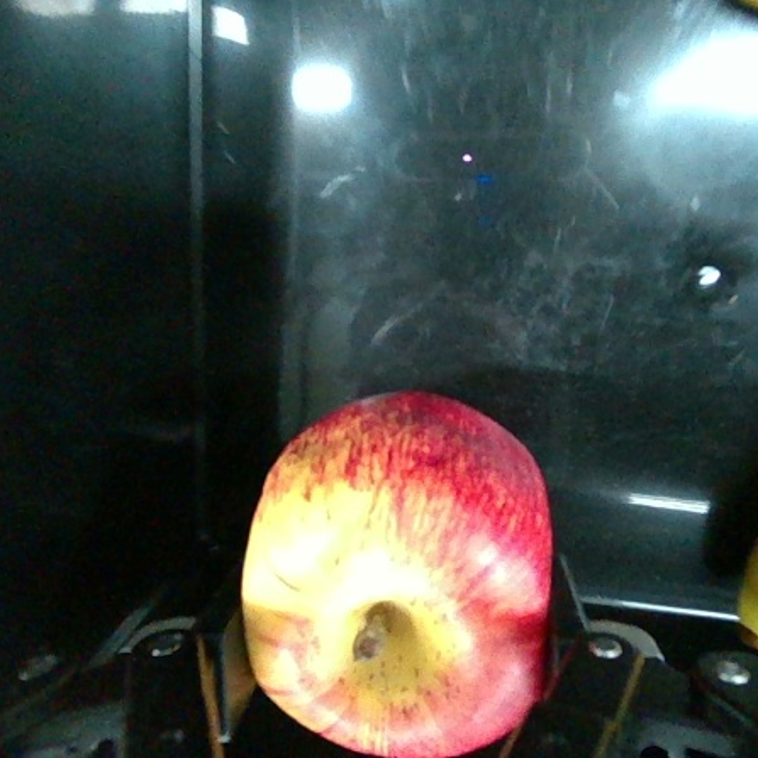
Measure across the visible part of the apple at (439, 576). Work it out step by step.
Actual size ≈ 5.9 cm
Opposite edges: (245, 566), (548, 582)
Apparent size = √((548 − 245)² + (582 − 566)²) = 303 px
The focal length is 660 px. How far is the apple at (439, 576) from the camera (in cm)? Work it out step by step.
Depth = focal length × actual size ÷ apparent size = 660 × 5.9 ÷ 303 = 12.9 cm
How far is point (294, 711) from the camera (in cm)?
12.9
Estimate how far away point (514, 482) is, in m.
0.135
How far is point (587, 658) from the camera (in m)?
0.113
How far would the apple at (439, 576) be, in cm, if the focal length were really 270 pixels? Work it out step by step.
Depth = focal length × actual size ÷ apparent size = 270 × 5.9 ÷ 303 = 5.3 cm
